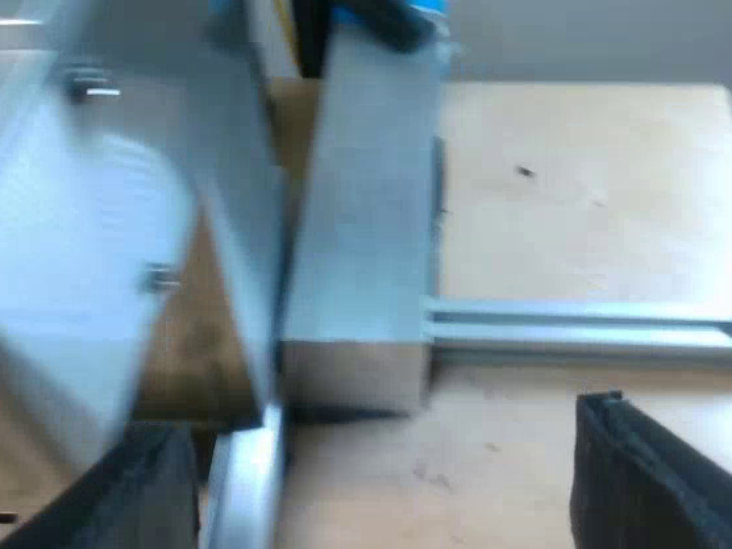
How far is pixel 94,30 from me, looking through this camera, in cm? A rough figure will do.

It's about 22 centimetres away.

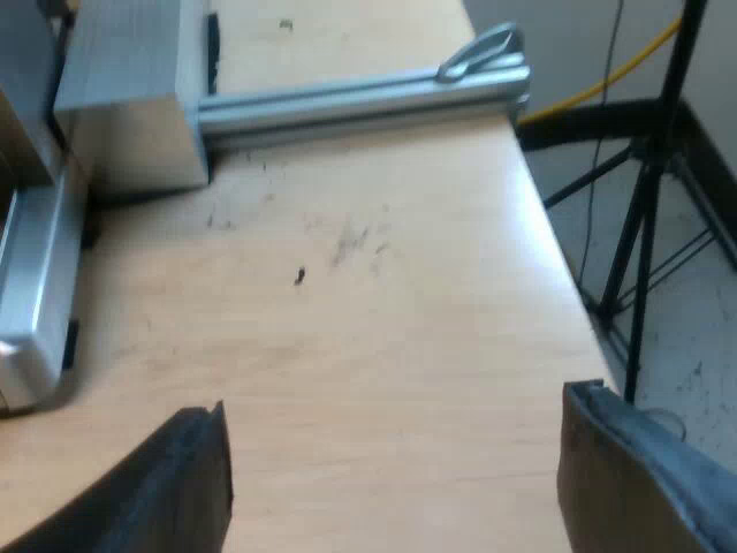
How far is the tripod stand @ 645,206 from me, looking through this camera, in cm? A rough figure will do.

It's about 105 centimetres away.

